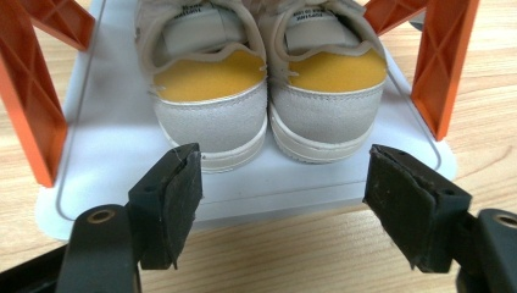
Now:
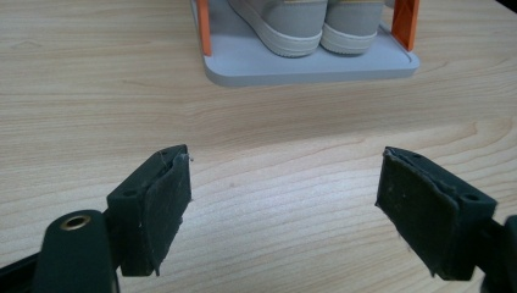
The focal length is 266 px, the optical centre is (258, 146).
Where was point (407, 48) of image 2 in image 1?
[437, 134]
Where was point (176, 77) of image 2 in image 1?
out of view
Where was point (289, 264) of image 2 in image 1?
out of view
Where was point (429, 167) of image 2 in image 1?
on the gripper
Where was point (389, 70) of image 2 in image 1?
hidden
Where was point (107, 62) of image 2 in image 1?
out of view
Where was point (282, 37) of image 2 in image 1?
hidden
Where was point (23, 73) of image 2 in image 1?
out of view
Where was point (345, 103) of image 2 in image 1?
[296, 274]
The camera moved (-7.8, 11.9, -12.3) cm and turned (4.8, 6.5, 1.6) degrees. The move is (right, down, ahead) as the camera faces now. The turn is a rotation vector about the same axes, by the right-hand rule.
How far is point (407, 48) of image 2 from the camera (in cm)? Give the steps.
Same point in image 1: (437, 134)
Lens distortion: small
Without the rotation = (437, 134) rotated by (-4.8, -6.5, -1.6) degrees = (396, 152)
Parallax in y = 152 - 48 = 104 px
Pixels from centre = 152 - 146 = 6 px
Depth = (focal length × move down - pixels from centre × move ahead) / parallax = (266 × 11.9 - 6 × (-12.3)) / 104 = (3165.4 - (-73.8)) / 104 = 3239.2 / 104 = 31.1 cm
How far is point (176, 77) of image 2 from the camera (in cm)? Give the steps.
Same point in image 1: out of view, so can't triangulate
Estimated depth ≈ 23.9 cm
